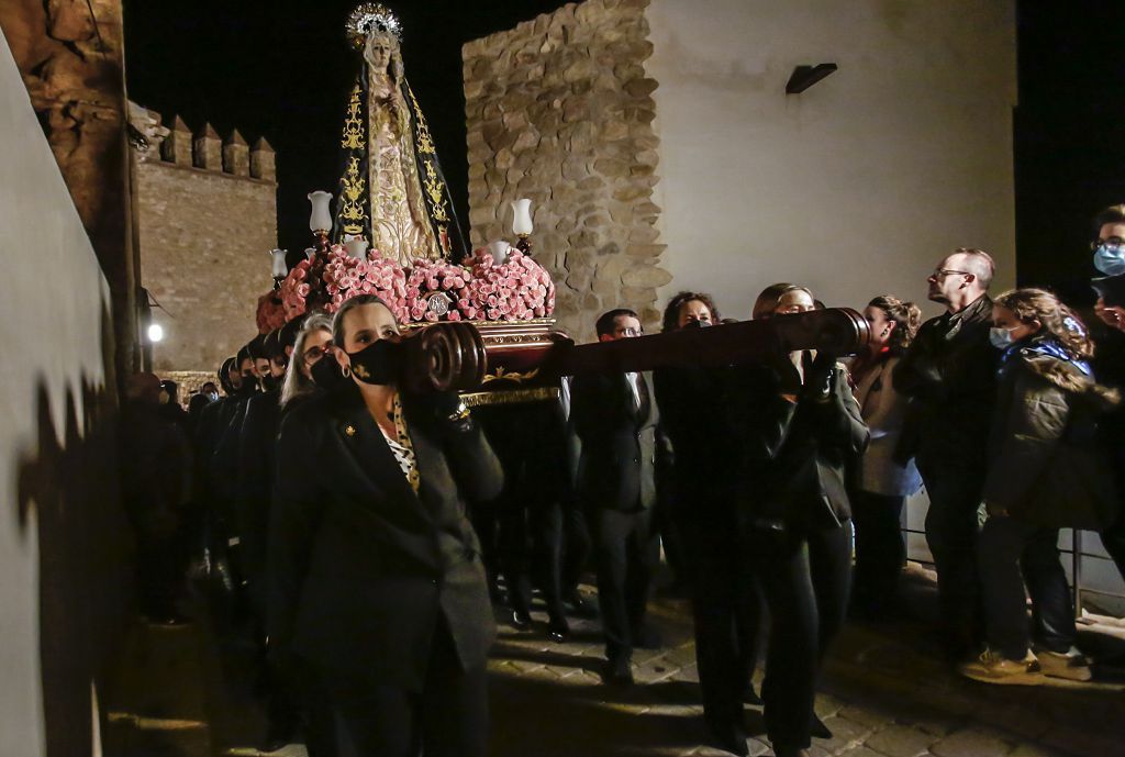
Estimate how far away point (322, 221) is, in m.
4.434
